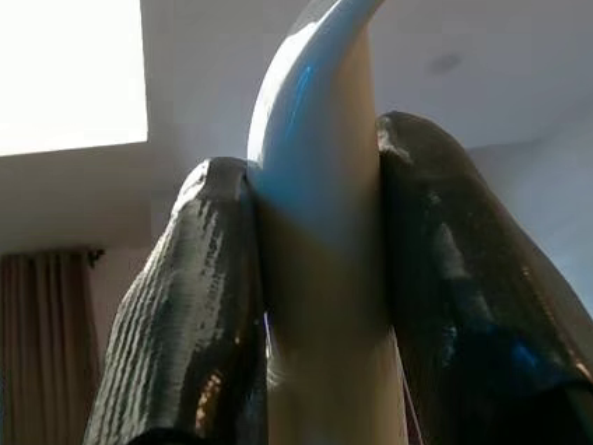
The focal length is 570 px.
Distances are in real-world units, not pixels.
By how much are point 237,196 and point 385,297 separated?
2.7 centimetres

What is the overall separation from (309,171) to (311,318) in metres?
0.023

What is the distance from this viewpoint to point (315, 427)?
9.1cm

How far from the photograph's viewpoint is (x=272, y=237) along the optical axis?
8.1 cm

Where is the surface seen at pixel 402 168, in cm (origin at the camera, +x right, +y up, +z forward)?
(1.4, 0.7, 7.6)

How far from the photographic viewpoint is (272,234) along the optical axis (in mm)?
81

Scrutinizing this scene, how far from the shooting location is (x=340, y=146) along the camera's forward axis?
0.247ft

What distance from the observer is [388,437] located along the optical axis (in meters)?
0.091

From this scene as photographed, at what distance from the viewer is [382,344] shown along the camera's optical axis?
8.6 centimetres

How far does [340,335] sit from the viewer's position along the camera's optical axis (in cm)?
8.5

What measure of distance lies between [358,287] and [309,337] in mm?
11

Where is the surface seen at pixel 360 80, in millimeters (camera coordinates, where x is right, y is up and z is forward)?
(9, 19, 75)

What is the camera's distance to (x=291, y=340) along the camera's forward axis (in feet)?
0.284

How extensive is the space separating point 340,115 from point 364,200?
0.013 meters

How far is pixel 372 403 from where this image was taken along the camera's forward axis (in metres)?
0.089

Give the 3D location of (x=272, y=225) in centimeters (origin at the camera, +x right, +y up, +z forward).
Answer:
(-0.4, 0.0, 8.0)
